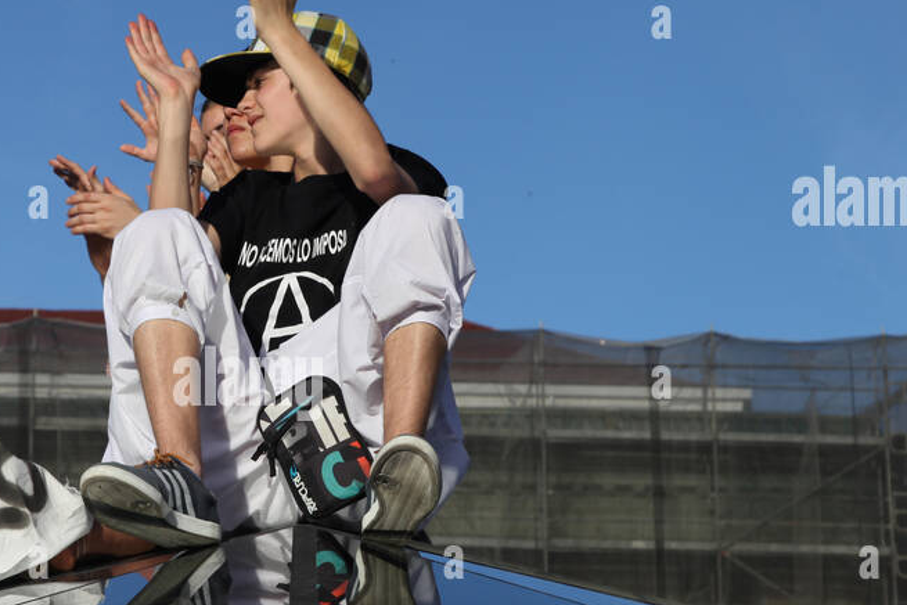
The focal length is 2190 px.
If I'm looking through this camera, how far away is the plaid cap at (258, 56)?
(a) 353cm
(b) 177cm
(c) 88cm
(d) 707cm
(a)
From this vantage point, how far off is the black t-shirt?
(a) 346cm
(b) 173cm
(a)
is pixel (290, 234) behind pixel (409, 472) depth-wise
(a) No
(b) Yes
(b)
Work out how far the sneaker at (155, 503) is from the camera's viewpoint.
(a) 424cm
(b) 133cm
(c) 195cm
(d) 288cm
(d)
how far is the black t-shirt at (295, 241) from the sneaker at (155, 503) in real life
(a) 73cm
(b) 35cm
(a)
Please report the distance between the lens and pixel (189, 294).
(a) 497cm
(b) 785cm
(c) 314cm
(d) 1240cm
(c)
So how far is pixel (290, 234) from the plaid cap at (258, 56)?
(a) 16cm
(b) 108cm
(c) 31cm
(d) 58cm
(c)
